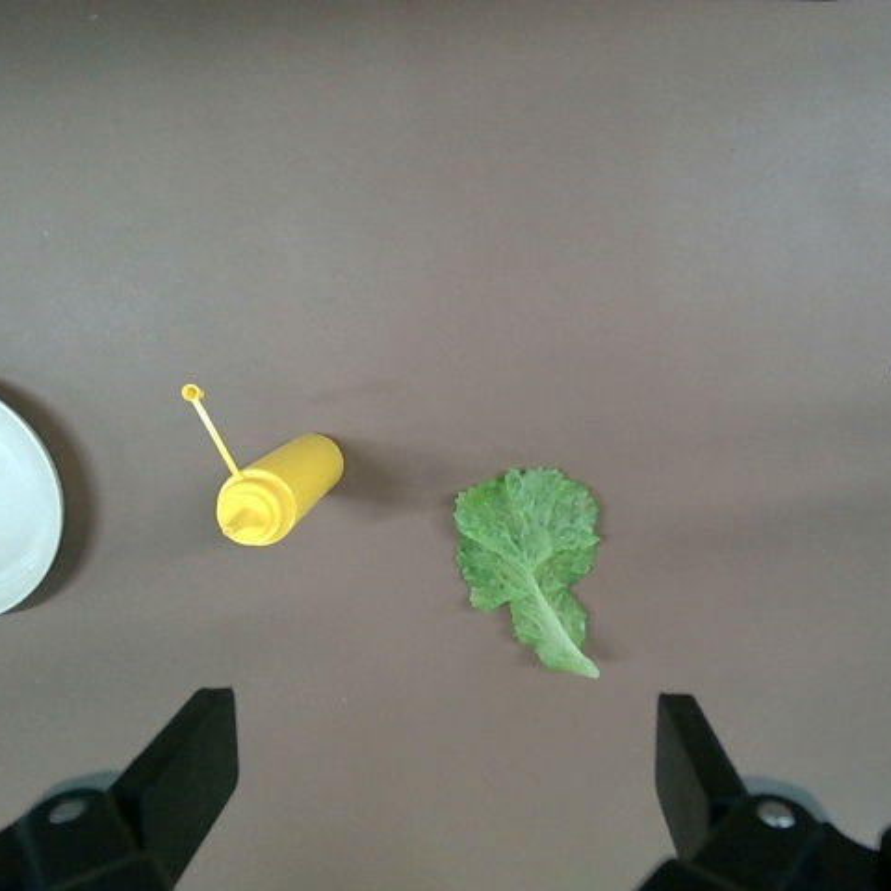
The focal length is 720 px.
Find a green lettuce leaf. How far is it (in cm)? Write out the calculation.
Position in the image: (529, 548)
Opposite edges: (526, 468), (526, 645)
Size in pixels = 645 - 468 = 177 px
Physical size: about 13.9 cm
Depth = focal length * physical size / size in pixels = 720 * 13.9 / 177 = 56.5 cm
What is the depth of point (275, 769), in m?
0.610
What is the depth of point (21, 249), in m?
0.535
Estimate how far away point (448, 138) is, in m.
0.520
